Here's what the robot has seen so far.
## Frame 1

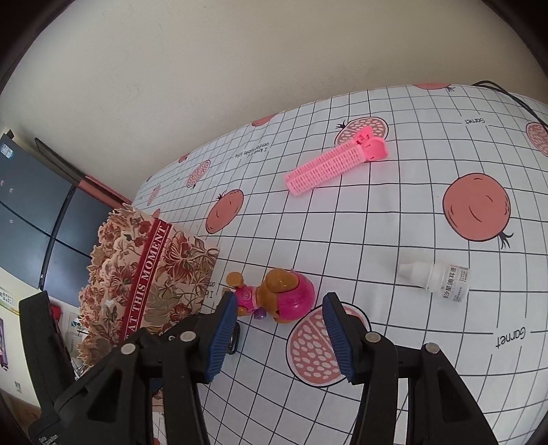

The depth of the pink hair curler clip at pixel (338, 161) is 18 cm.
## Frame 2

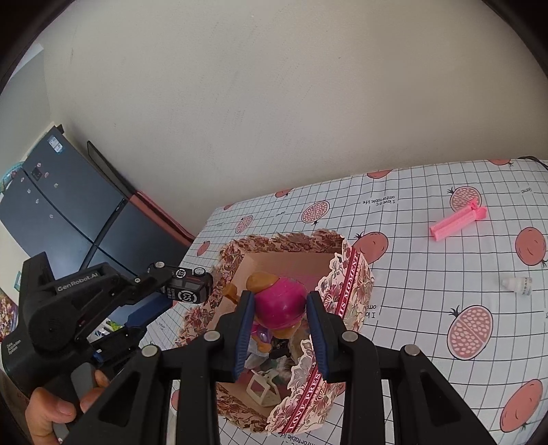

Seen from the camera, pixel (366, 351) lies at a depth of 7 cm.
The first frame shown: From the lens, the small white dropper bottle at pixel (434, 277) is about 10 cm away.
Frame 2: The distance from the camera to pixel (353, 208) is 40 cm.
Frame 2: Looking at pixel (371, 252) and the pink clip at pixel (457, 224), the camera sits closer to the pink clip at pixel (457, 224).
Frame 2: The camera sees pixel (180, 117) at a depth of 59 cm.
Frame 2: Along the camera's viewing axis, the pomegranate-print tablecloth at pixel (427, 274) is 24 cm out.
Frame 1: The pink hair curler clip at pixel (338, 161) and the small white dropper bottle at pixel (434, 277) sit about 13 cm from each other.
